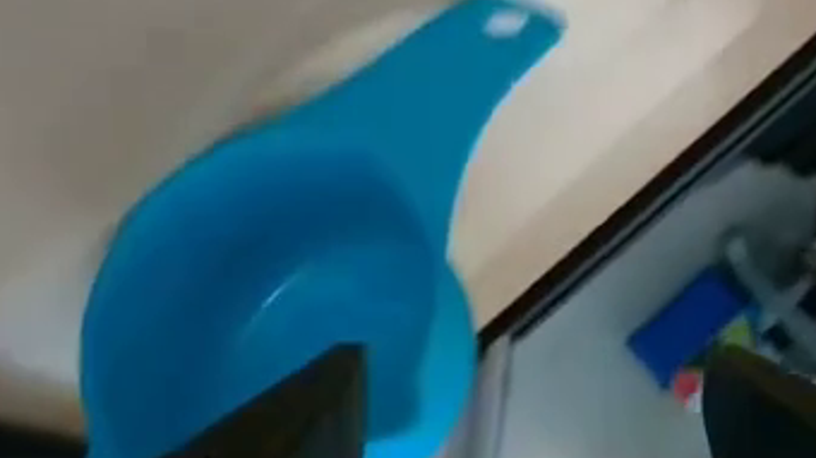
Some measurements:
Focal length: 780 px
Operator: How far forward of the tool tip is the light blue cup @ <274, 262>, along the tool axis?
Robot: 8.6 centimeters
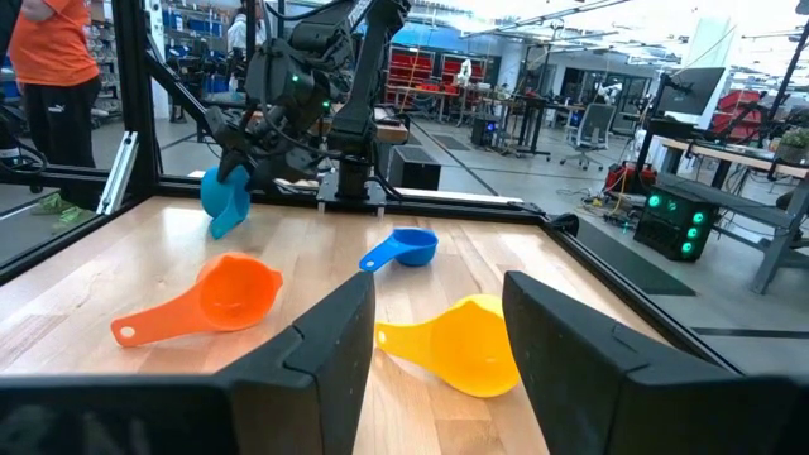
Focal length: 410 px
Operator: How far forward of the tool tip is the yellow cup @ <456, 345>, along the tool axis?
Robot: 19.6 centimeters
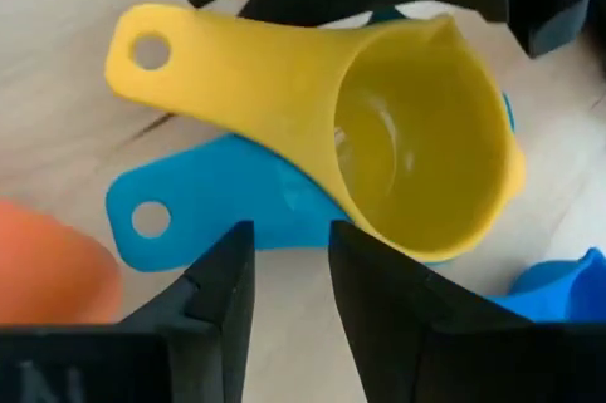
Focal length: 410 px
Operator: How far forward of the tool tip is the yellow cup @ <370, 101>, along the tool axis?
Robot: 7.9 centimeters
